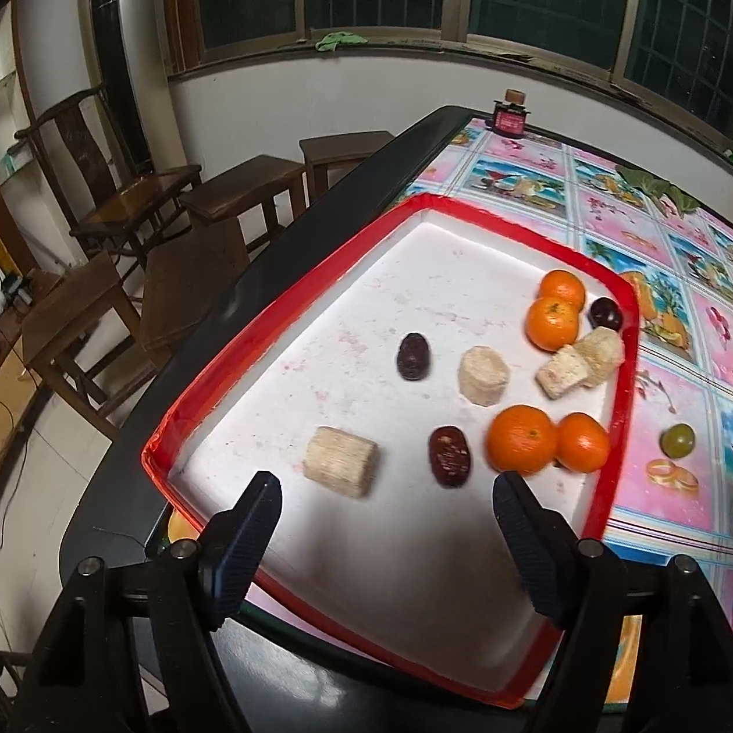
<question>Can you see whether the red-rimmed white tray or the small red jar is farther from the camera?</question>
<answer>It would be the small red jar.</answer>
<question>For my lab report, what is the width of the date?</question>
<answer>About 2.0 cm across.</answer>
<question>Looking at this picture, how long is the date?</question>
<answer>It measures roughly 3.0 cm.</answer>
